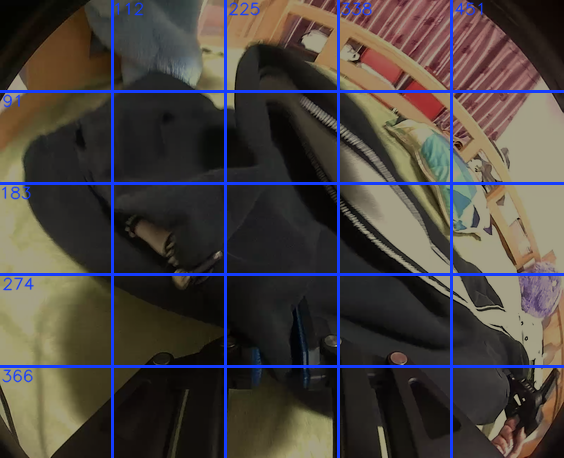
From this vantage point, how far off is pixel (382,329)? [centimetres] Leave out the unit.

14.1

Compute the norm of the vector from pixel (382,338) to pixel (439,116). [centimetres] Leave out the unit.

216.0

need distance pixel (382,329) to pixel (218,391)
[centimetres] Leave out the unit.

13.3

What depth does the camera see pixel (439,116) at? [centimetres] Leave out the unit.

128.5

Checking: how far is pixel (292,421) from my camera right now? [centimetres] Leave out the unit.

9.9

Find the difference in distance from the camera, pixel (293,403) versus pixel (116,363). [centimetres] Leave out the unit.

2.6

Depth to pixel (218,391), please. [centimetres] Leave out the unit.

5.1

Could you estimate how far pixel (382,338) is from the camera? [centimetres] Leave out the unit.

14.1

